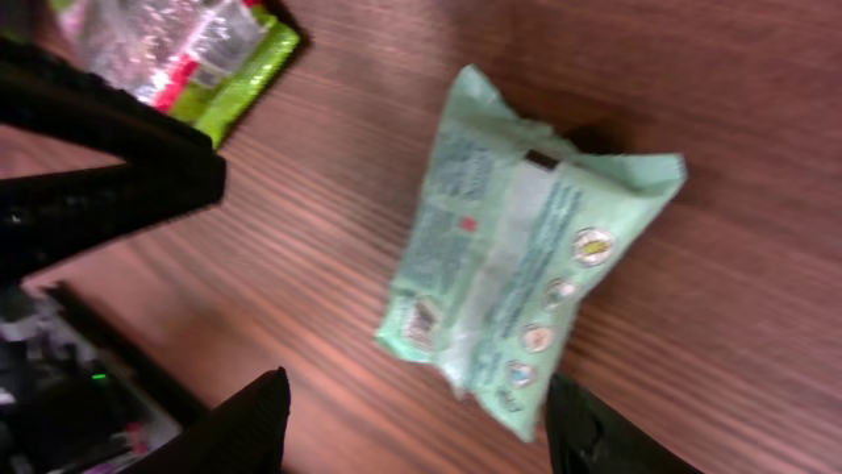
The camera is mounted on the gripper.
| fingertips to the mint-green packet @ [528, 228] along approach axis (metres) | 0.05 |
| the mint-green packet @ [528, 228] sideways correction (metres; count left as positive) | -0.04 |
